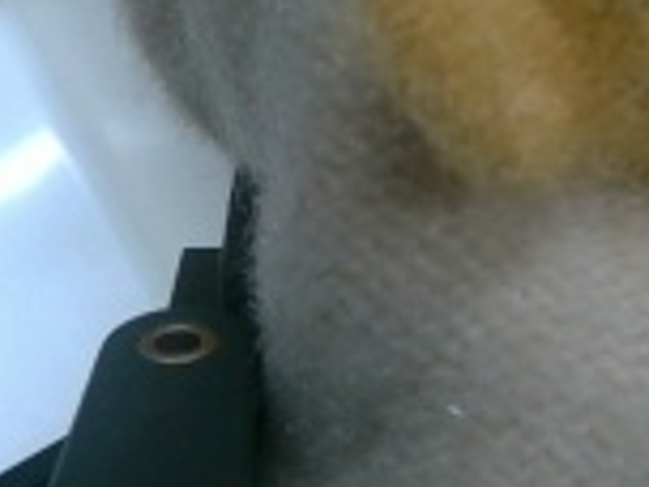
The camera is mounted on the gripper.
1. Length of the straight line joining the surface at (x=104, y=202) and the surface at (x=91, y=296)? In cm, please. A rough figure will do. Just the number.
3
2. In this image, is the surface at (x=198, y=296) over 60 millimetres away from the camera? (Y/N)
Y
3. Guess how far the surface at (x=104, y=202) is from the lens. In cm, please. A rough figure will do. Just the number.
29
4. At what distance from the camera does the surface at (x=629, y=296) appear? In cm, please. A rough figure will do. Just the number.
6
